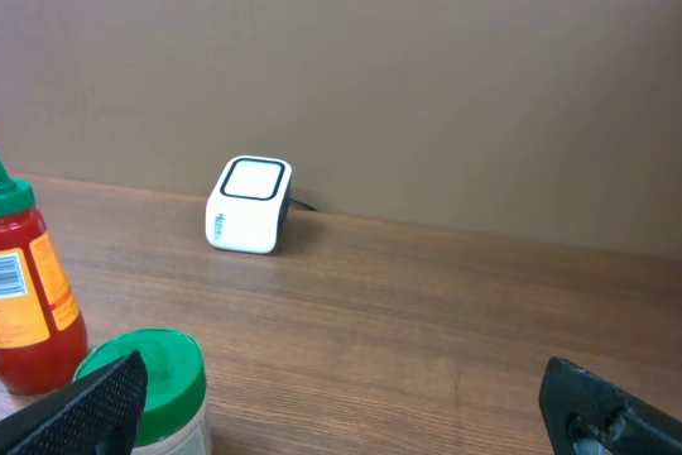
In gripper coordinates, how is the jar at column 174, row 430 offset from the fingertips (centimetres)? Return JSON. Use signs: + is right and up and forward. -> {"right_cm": -8.5, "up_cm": -10.6, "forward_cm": 7.0}
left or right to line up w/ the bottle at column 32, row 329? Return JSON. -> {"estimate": "left"}
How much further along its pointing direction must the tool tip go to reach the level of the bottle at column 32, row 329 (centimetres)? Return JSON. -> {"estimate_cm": 14.6}
